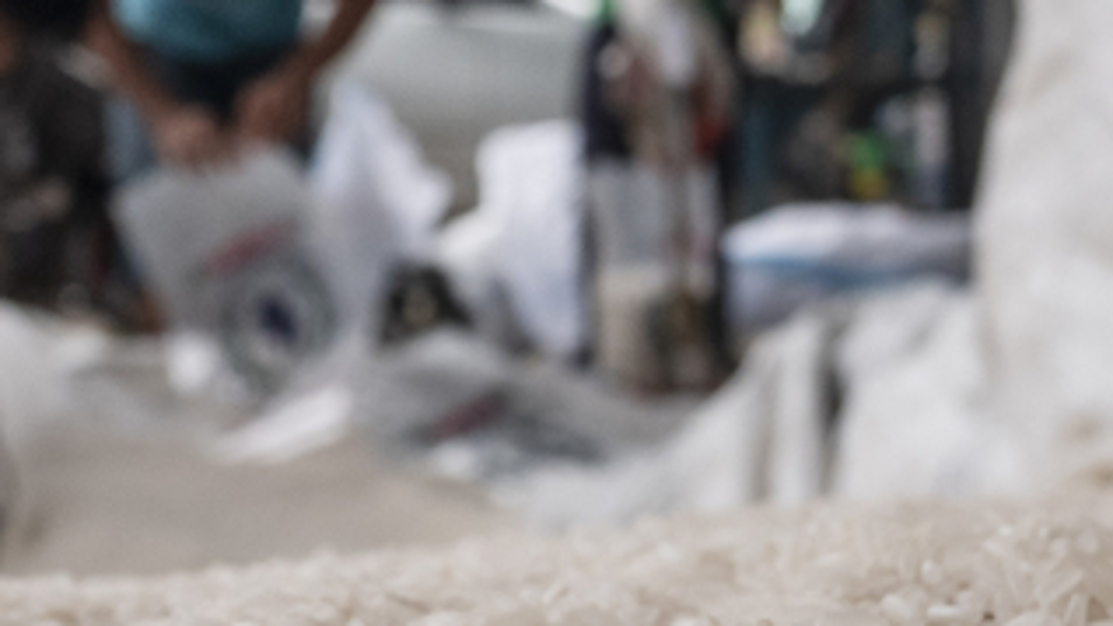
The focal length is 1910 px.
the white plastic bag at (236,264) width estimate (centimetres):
34.1
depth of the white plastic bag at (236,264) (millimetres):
3863
